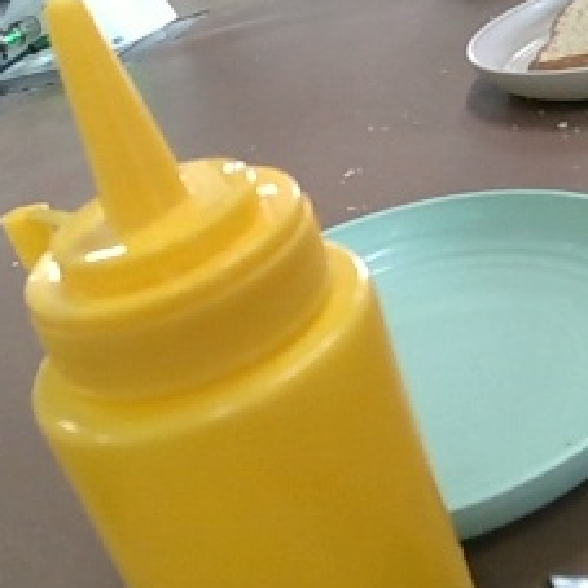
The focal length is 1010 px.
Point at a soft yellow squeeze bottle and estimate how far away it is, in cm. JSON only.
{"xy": [224, 410], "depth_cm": 11.3}
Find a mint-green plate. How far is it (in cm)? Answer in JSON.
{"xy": [540, 306], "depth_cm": 36.0}
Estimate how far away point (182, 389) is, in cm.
11.3
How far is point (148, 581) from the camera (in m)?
0.129
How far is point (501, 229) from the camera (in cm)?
40.2
